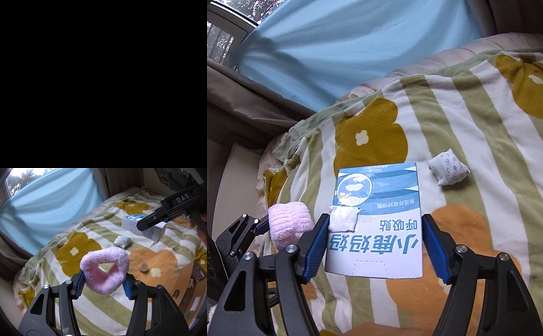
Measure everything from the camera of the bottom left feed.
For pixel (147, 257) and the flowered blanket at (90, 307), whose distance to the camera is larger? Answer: pixel (147, 257)
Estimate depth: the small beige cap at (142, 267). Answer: 28.7 cm
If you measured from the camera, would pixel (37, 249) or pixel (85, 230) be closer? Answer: pixel (85, 230)
